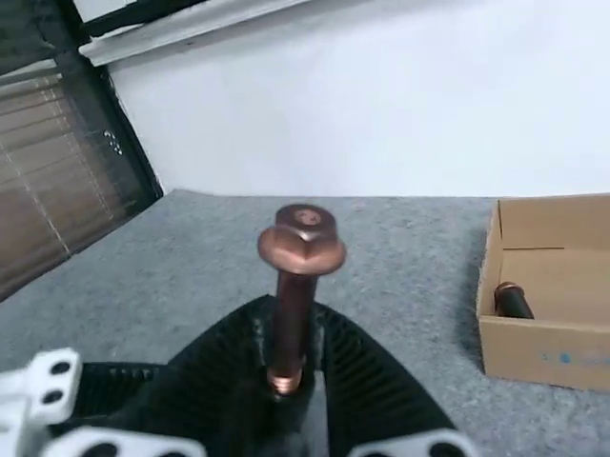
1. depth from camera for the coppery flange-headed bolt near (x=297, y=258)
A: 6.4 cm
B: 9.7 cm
B
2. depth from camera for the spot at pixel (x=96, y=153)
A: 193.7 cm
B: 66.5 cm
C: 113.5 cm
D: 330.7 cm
B
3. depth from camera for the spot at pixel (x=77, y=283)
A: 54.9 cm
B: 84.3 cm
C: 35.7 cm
A
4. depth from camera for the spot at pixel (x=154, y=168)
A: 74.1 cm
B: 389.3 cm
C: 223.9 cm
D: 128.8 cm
A
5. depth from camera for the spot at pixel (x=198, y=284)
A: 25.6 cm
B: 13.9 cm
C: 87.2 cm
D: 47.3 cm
D
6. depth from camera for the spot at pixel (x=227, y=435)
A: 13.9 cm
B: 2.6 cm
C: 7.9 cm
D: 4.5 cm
C
